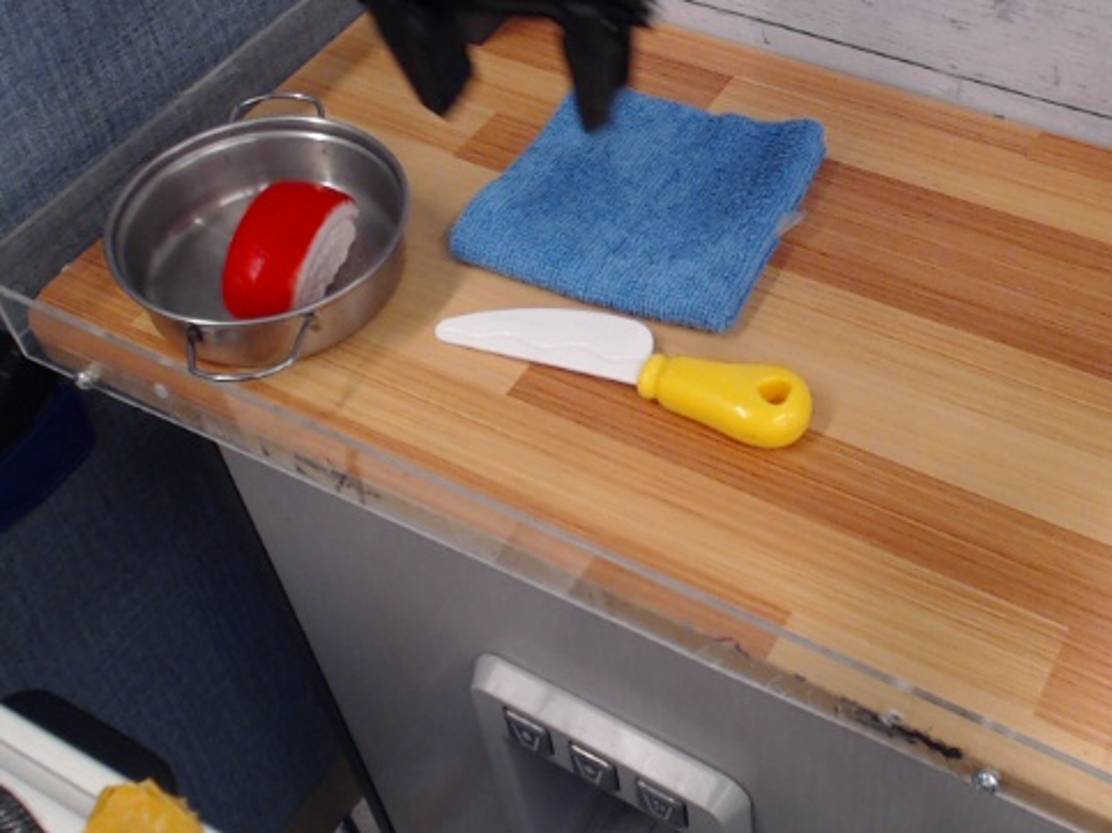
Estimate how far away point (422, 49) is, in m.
0.448
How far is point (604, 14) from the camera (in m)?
0.417
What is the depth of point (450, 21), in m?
0.463
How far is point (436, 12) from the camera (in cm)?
45.3
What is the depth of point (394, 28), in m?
0.441
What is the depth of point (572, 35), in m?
0.422
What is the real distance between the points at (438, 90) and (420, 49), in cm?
1.9
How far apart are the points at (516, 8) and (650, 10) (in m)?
0.043
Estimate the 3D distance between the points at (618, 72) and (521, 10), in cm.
4.1
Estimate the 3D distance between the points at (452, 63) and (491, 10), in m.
0.039
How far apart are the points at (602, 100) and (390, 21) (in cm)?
7.1
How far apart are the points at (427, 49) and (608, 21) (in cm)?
6.8
